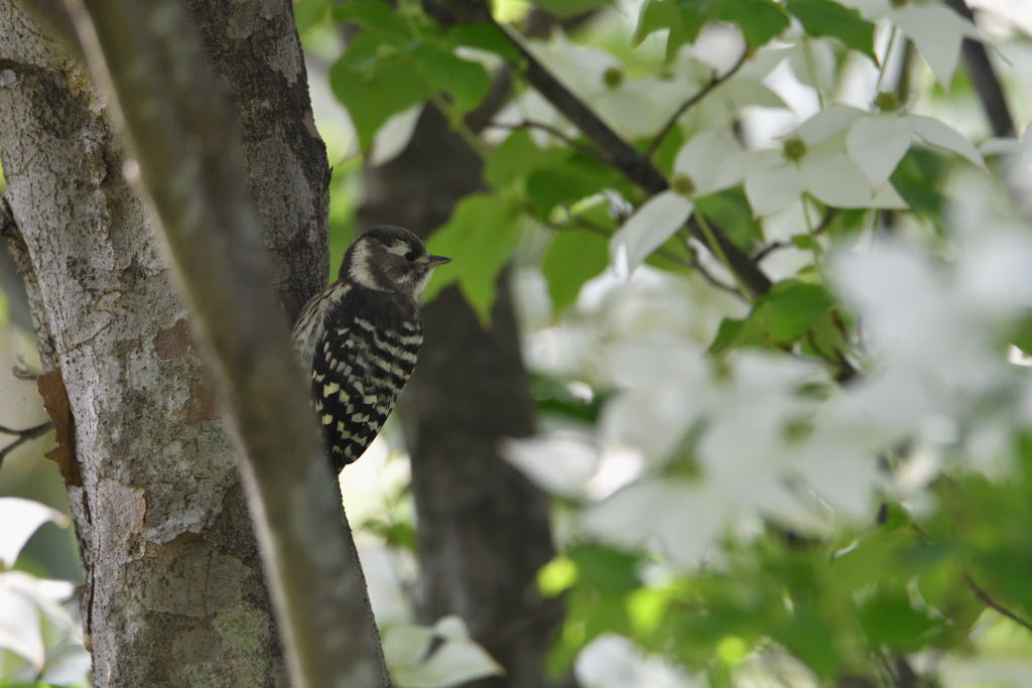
Need depth of the green leaf at (x=475, y=249) from the camera.
Answer: 64.0 cm
The twig at (x=614, y=145) vs the spot at pixel (x=166, y=151), which is nearer the lens?
Answer: the spot at pixel (x=166, y=151)
What's the length of the vector from the green leaf at (x=475, y=249) to the twig at (x=614, y=145)?
Answer: 8.0 cm
Of the spot at pixel (x=101, y=48) and the spot at pixel (x=62, y=191), which lies nearer to the camera?
Answer: the spot at pixel (x=101, y=48)
Under 23 cm from the camera, the spot at pixel (x=15, y=187)?
Answer: no
